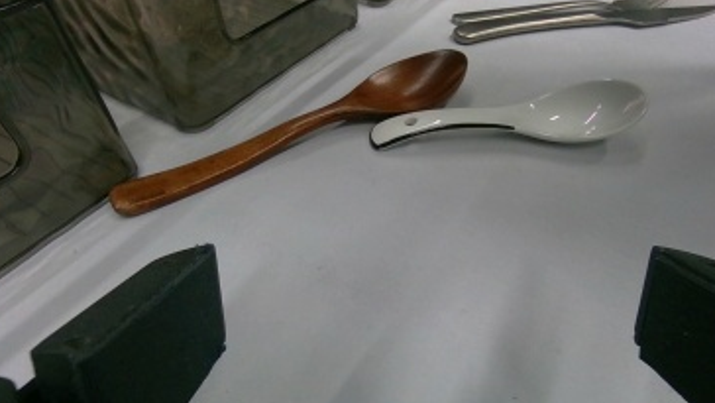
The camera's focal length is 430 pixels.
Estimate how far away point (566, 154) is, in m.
0.210
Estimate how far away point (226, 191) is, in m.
0.185
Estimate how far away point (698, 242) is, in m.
0.177
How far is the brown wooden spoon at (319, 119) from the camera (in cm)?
20.1
